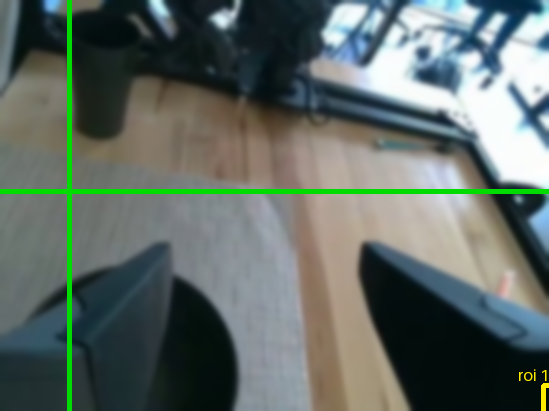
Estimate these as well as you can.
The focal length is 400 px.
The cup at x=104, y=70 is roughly seven centimetres across.
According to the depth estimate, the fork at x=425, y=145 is sixty-nine centimetres from the camera.
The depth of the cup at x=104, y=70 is forty-three centimetres.
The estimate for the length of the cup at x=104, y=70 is fifteen centimetres.
